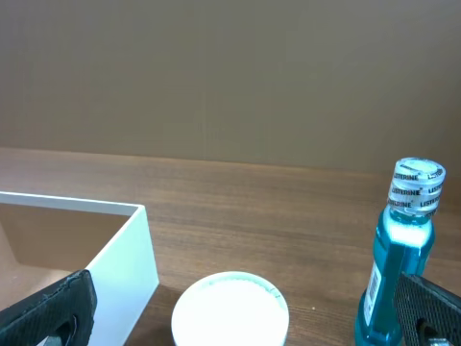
Up or down, and how much, to bring the fingers in line with the white lid at 230,308 in the wrist camera picture? (in inches) Just the number. Positive means up.
=> -4.3
Which way is the white lid at 230,308, left or right of the gripper jaws?
=> left
